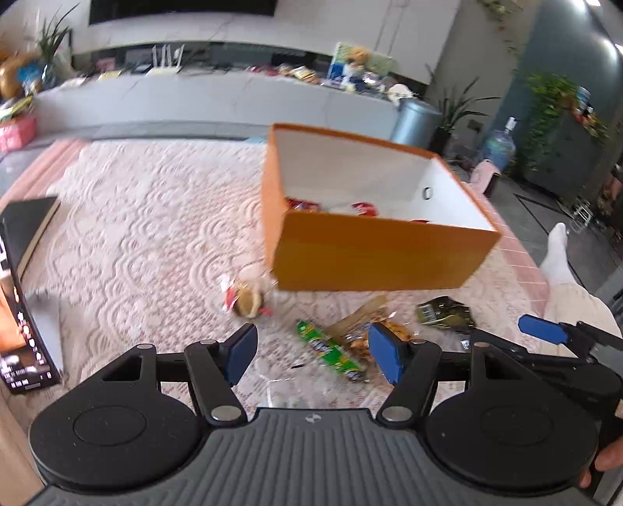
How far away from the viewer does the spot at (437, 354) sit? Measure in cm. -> The camera is 9.0 centimeters from the spot at (437, 354).
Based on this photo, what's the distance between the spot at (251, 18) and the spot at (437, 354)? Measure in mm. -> Looks like 1952 millimeters.
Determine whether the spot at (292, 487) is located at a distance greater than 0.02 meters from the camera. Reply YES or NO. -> YES
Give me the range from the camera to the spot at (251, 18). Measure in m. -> I'd estimate 1.273 meters.
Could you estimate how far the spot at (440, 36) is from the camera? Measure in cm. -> I'd say 145.5 centimeters.
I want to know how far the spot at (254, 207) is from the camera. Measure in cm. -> Estimated at 43.0 centimeters.
